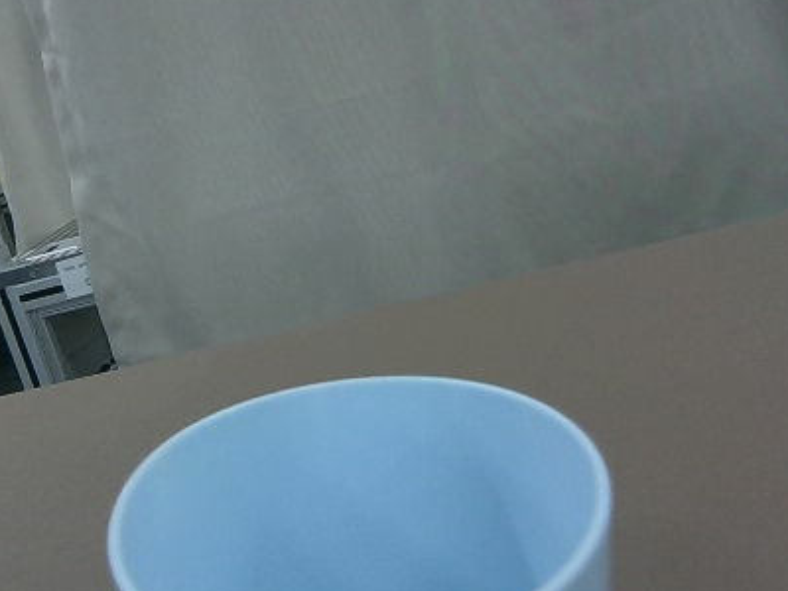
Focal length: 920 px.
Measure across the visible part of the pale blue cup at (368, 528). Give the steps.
Physical size: about 8.1 cm
Edge pixels: (111, 528), (607, 528)
Size in the image = 607 - 111 = 496 px
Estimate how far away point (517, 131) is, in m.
1.04
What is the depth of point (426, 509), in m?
0.19
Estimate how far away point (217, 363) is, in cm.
49.2
